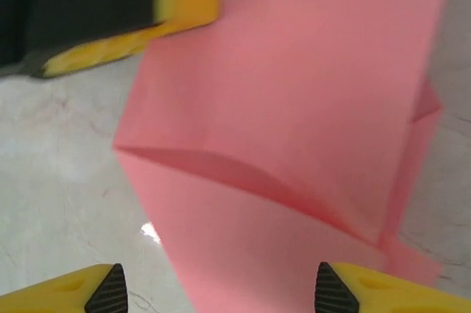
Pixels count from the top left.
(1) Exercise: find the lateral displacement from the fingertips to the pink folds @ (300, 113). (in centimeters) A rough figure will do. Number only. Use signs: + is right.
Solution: 3
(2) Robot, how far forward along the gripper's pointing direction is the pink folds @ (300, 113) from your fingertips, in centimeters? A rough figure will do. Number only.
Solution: 6
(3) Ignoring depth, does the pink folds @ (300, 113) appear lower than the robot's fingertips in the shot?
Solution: no
